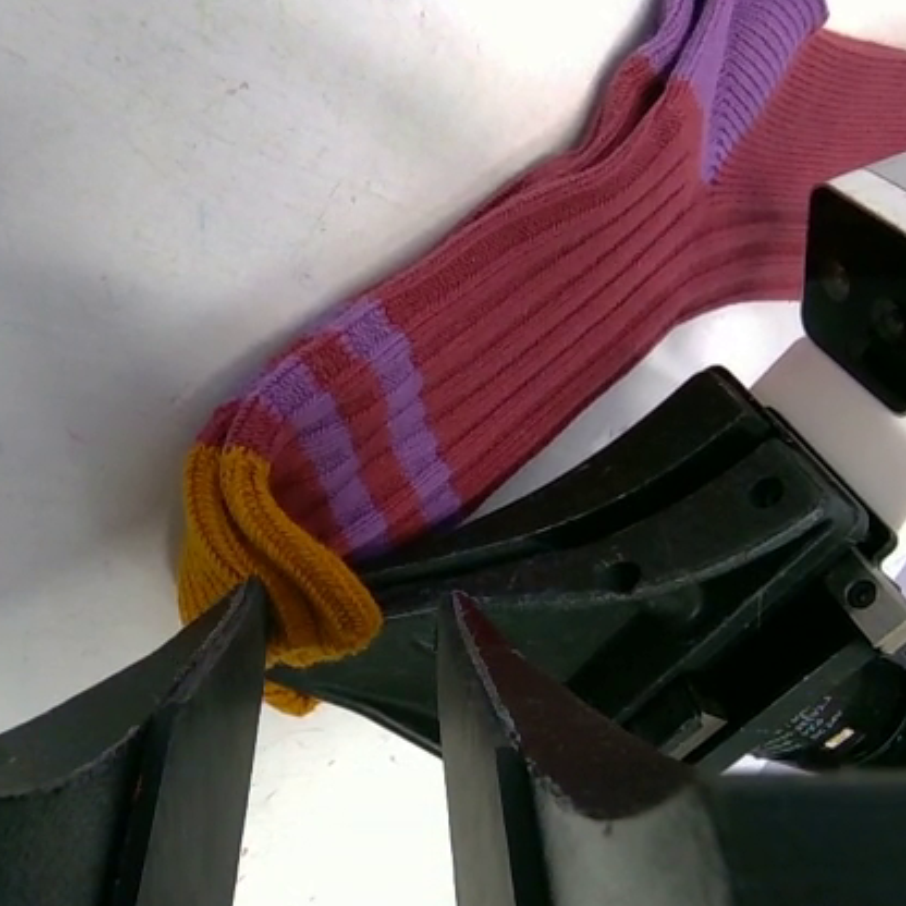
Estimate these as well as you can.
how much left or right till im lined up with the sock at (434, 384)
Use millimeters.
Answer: right: 16
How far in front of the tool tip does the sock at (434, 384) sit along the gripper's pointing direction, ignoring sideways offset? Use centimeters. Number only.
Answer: 5.5
